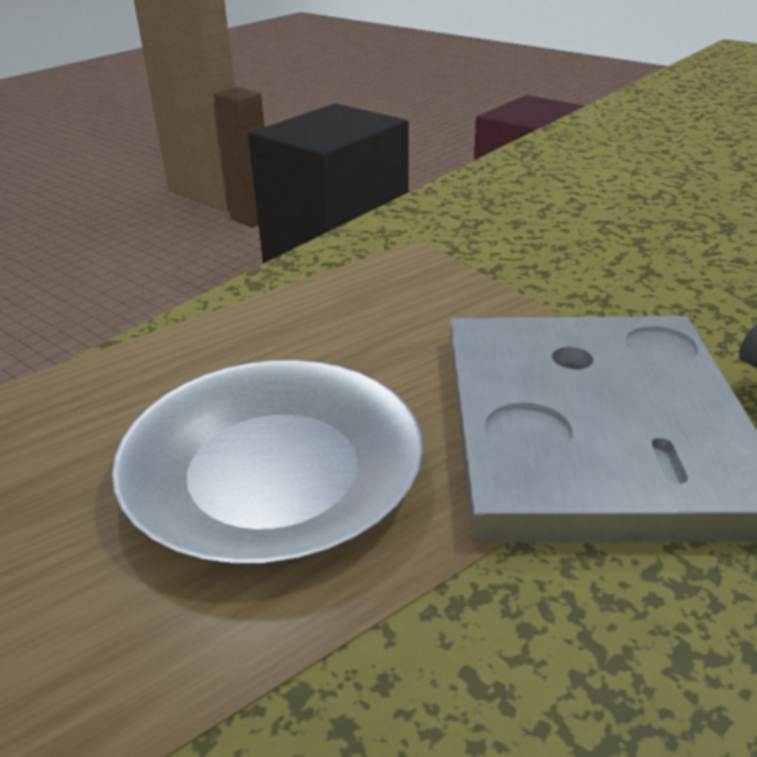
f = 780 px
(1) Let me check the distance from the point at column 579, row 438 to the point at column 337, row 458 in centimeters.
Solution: 14.1
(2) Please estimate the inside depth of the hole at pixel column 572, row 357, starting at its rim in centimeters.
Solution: 1.4
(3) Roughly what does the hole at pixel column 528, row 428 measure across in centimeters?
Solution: 5.1
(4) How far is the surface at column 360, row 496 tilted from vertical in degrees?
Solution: 65
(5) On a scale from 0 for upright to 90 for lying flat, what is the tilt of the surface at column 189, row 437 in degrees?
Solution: 66
